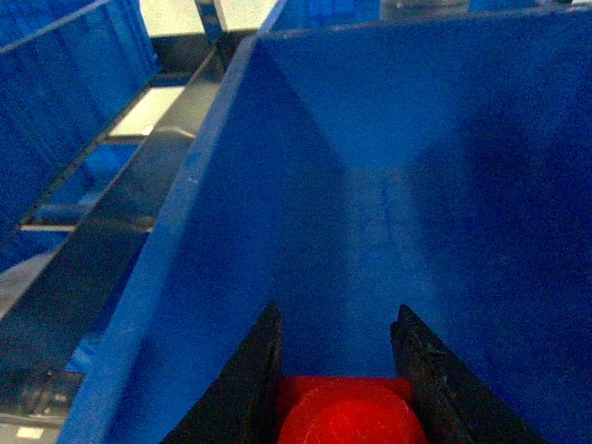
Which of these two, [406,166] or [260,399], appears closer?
[260,399]

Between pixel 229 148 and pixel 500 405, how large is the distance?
0.231m

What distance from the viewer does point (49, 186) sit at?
0.531 m

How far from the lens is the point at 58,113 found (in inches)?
21.44

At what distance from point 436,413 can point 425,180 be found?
1.309 feet

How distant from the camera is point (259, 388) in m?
0.067

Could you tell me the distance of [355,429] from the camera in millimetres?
66

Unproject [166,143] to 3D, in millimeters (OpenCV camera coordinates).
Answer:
(-205, -127, 548)

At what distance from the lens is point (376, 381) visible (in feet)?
0.265

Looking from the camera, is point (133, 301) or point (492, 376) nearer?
point (133, 301)

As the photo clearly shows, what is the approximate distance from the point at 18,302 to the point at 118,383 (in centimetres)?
24.5

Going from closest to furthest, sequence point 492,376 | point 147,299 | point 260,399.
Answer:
point 260,399
point 147,299
point 492,376

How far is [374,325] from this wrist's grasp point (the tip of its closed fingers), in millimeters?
238

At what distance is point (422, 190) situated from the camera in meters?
0.431

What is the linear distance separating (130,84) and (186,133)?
9.35 inches

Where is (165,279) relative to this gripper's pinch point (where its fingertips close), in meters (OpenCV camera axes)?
(-0.072, 0.000, 0.065)

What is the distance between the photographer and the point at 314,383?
0.077 meters

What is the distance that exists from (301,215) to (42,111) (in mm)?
402

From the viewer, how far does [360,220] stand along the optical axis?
407 millimetres

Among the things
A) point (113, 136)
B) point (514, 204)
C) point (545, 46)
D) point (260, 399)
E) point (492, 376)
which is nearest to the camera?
point (260, 399)

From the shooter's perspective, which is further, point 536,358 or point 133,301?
point 536,358

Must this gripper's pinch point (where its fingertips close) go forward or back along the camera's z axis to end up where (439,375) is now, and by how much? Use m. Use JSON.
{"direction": "back", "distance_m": 0.030}

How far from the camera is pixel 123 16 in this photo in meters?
0.698

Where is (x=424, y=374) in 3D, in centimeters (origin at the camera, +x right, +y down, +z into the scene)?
(2.5, 3.0, 7.5)

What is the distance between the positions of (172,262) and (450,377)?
0.453ft

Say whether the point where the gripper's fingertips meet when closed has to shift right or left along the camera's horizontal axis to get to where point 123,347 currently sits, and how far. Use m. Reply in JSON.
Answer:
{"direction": "left", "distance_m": 0.080}

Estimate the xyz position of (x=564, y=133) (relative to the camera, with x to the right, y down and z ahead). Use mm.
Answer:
(285, -104, 401)
